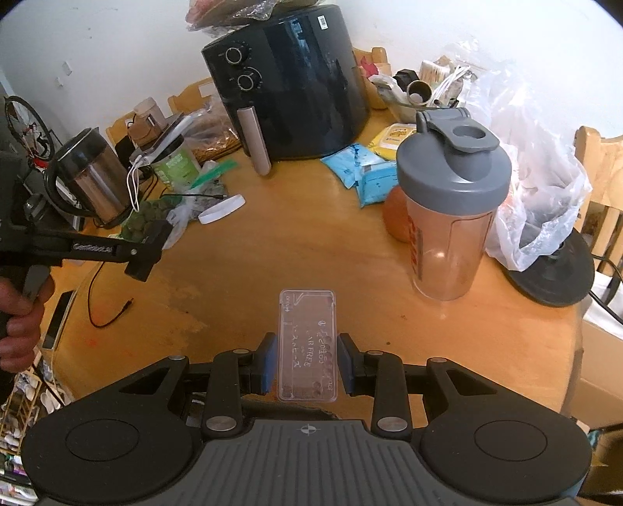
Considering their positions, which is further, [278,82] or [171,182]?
[171,182]

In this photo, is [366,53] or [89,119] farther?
[89,119]

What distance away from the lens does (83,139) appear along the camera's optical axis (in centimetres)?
50.0

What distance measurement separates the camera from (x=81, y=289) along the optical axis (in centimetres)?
53.9

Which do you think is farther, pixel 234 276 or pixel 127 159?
pixel 127 159

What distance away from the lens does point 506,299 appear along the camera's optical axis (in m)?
0.279

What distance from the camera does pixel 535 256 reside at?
9.48 inches

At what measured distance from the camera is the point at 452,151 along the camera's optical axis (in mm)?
157

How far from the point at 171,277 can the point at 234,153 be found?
36.8cm

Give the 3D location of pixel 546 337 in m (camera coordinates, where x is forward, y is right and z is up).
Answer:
(0.236, 0.264, -0.073)

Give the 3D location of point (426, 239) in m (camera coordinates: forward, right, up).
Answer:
(0.228, 0.098, 0.026)

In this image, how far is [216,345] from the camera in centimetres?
35.4

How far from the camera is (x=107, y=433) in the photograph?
0.147 feet

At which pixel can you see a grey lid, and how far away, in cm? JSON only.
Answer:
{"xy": [452, 202], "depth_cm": 17.4}

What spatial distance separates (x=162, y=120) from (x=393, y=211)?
1.729ft

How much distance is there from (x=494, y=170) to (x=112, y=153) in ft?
2.658

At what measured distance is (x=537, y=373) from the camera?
221mm

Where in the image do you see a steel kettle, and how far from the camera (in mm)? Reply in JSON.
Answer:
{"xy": [94, 179], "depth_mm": 566}

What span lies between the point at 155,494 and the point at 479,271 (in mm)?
364

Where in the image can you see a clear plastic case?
[308, 343]
